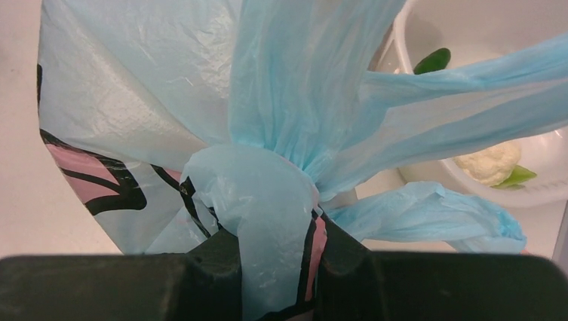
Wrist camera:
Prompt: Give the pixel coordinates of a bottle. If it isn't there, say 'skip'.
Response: skip

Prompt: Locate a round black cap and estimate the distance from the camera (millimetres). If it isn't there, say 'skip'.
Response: skip

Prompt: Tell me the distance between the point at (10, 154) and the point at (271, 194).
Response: 488 mm

